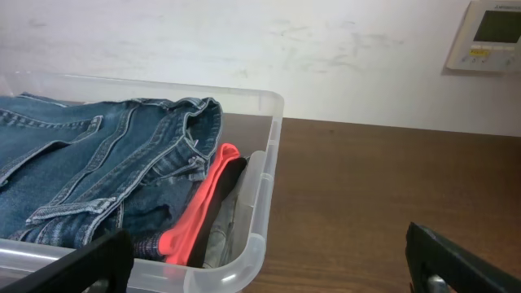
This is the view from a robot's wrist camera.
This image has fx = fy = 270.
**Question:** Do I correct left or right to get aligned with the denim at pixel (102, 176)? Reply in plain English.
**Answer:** Compared with the jaws, the denim at pixel (102, 176) is off to the left.

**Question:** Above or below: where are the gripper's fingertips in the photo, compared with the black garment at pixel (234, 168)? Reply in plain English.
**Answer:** In the photo, the gripper's fingertips are below the black garment at pixel (234, 168).

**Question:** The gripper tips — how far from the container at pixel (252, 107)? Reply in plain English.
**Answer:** From the end effector fingertips to the container at pixel (252, 107) it is 275 millimeters.

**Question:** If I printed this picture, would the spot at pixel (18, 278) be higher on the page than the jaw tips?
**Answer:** No.

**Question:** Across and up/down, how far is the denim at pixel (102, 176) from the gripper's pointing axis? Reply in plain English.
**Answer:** The alignment correction needed for the denim at pixel (102, 176) in the gripper frame is 129 millimeters left and 41 millimeters down.

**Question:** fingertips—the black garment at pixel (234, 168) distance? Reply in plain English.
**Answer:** The distance from the fingertips to the black garment at pixel (234, 168) is 213 millimeters.

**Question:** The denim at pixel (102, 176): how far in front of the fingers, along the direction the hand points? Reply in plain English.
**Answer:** Only counting the approach direction, the denim at pixel (102, 176) is forward of the fingertip plane by 113 millimeters.

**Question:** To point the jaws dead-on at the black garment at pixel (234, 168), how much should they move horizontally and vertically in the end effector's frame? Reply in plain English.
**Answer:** The in-plane displacement from the gripper axis to the black garment at pixel (234, 168) amounts to 29 millimeters left and 80 millimeters down.

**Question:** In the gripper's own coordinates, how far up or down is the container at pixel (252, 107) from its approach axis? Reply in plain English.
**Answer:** For the arm to point straight at the container at pixel (252, 107), its up/down shift in the gripper's frame is 30 millimeters down.

